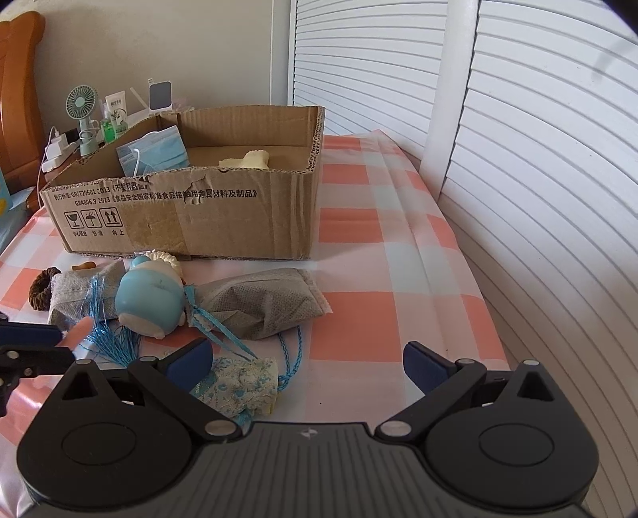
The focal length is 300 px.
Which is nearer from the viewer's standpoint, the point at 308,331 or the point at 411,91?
the point at 308,331

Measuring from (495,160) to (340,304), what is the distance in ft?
0.79

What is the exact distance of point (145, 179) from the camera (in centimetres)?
17.5

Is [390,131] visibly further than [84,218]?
Yes

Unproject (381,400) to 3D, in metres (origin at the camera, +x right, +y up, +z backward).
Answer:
(0.037, -0.069, -0.147)

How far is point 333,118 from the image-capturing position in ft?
2.19

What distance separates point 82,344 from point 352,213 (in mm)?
255

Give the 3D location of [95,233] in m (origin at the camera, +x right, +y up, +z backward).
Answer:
(-0.187, 0.034, -0.207)

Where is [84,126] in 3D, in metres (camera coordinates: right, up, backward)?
(-0.629, 0.406, -0.568)

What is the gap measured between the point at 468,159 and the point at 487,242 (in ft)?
0.33

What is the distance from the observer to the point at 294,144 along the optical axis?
0.39 meters

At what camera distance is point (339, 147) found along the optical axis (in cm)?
40.6

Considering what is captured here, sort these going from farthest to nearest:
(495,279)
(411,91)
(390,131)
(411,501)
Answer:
(390,131) → (411,91) → (495,279) → (411,501)

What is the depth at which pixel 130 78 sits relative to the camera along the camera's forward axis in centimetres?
66.8

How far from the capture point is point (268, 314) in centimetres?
16.9

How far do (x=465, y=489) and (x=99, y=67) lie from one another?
44.42 inches

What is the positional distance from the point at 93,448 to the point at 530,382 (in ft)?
0.42

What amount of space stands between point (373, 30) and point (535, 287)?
1.677 ft

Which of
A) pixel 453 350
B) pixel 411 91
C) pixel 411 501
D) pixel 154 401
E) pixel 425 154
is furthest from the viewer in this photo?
pixel 411 91

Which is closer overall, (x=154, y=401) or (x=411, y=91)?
(x=154, y=401)

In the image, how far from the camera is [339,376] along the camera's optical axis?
15.8cm

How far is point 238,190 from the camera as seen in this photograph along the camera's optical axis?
0.18m

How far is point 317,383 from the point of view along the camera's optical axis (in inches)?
6.07
